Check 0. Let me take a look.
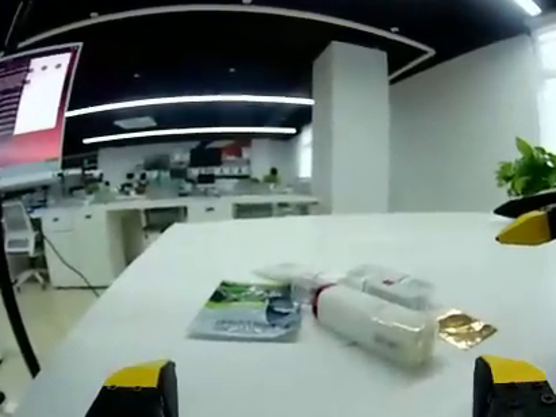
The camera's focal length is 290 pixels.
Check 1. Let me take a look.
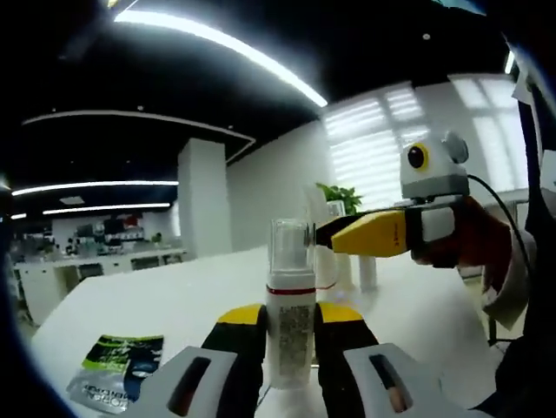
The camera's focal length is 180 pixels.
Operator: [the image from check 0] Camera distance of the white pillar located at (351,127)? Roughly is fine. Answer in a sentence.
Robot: I'd say 10 feet.
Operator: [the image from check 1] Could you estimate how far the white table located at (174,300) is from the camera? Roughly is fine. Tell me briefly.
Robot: Close to 1 foot.
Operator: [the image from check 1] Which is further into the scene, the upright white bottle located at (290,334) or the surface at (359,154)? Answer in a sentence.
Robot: I think the surface at (359,154).
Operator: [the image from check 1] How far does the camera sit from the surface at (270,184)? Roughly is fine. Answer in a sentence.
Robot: It's roughly 11 feet from the lens.
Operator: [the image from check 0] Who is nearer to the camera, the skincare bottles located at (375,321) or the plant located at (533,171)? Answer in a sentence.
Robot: The closer one is the skincare bottles.
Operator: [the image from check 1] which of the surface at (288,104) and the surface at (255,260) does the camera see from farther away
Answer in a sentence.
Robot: The farther one is the surface at (288,104).
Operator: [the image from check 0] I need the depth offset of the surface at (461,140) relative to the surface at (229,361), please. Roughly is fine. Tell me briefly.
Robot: 8 feet behind.
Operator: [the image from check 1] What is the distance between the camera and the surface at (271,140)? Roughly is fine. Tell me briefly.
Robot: Roughly 11 feet from the viewpoint.
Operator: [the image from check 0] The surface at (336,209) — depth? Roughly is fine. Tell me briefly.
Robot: Close to 10 feet.
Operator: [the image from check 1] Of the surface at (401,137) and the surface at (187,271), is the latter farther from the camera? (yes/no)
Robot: no
